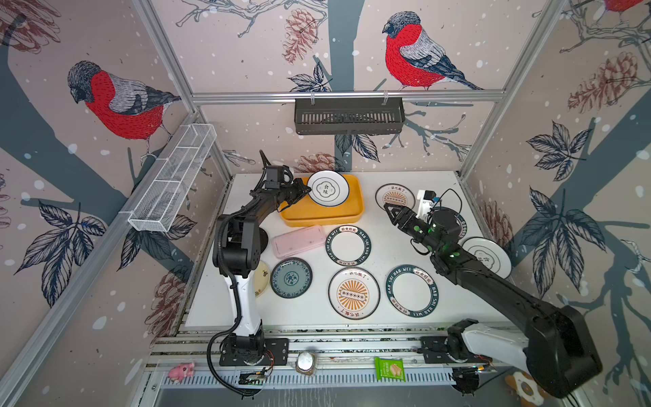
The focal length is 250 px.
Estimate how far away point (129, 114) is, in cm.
69.8
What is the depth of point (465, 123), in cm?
105.5
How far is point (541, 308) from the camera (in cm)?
44.7
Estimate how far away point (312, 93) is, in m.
0.925
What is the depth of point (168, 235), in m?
0.846
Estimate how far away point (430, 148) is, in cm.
116.3
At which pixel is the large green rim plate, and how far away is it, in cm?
(412, 290), 85.6 cm
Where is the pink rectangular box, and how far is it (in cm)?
(307, 238), 97.9 cm
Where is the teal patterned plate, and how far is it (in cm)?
(291, 277), 89.3 cm
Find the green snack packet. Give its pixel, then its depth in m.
(391, 369), 0.701 m
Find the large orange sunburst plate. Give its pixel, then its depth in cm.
(354, 294), 85.2 cm
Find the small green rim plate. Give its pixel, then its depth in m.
(347, 245), 0.974 m
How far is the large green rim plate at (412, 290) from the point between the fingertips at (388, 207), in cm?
31.4
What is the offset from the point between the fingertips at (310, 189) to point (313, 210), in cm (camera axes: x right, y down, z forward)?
1.4, 8.1, -3.7
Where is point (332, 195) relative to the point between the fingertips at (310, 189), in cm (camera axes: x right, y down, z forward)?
9.0, 2.2, 0.6
